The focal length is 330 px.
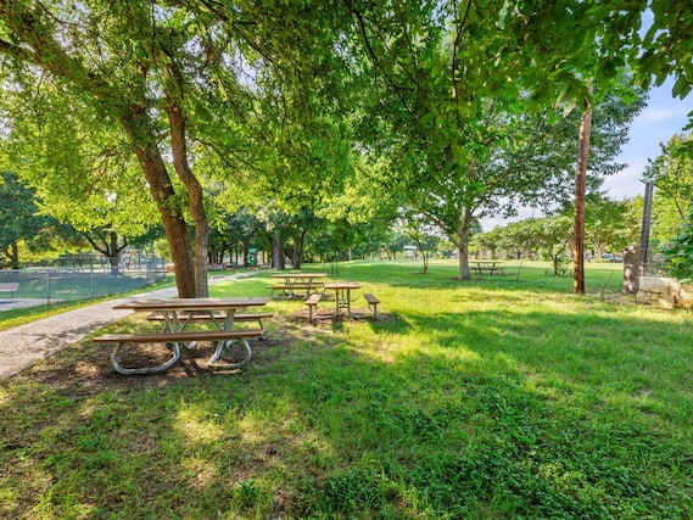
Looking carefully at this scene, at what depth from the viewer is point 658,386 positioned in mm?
3841

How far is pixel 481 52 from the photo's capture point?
177 cm

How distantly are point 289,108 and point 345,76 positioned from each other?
1.02 metres

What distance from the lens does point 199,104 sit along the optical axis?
549 cm

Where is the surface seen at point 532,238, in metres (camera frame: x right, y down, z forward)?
(17.72, -2.07, 30.91)

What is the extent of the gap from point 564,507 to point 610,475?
1.95 feet

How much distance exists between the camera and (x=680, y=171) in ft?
56.1

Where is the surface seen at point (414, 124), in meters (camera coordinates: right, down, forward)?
(0.56, -1.09, 2.67)

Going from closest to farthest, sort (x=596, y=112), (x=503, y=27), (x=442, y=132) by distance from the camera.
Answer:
(x=503, y=27) → (x=442, y=132) → (x=596, y=112)

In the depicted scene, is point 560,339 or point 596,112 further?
point 596,112

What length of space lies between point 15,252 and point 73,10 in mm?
34127

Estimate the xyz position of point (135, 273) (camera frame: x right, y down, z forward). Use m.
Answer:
(-10.49, 0.67, 17.22)

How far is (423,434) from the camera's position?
2978 mm

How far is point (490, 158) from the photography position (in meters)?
16.8

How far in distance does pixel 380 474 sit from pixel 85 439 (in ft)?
8.47

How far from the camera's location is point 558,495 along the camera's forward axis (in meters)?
2.18

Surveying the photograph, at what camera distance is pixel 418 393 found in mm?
3775

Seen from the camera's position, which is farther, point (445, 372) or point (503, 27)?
point (445, 372)

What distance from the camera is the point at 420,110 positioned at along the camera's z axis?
103 inches

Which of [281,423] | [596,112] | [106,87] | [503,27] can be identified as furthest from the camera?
[596,112]

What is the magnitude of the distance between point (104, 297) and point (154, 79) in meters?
10.9

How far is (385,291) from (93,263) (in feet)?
66.5

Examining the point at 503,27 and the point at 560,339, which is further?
the point at 560,339
